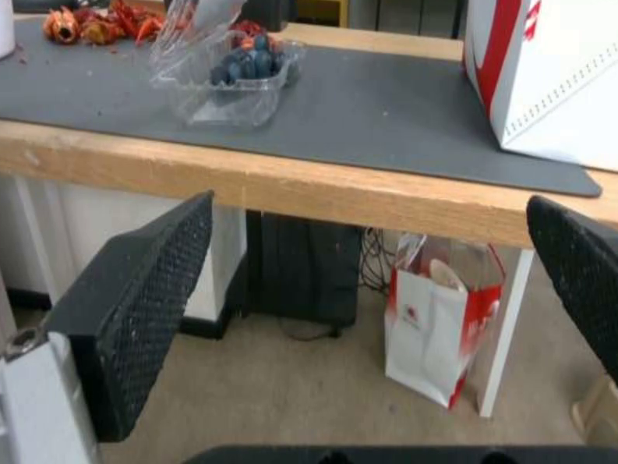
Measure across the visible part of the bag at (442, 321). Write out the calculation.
Real size ≈ 27.8 cm
Opposite edges: (385, 311), (486, 329)
Size in pixels = √((486 − 385)² + (329 − 311)²) = 103 px
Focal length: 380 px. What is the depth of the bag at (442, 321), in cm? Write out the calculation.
Depth = focal length × real size / size in pixels = 380 × 27.8 / 103 = 102.6 cm
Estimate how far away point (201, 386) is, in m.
1.086
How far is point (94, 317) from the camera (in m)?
0.068
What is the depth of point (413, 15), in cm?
274.7
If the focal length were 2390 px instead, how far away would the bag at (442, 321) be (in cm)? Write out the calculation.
Depth = focal length × real size / size in pixels = 2390 × 27.8 / 103 = 645.1 cm
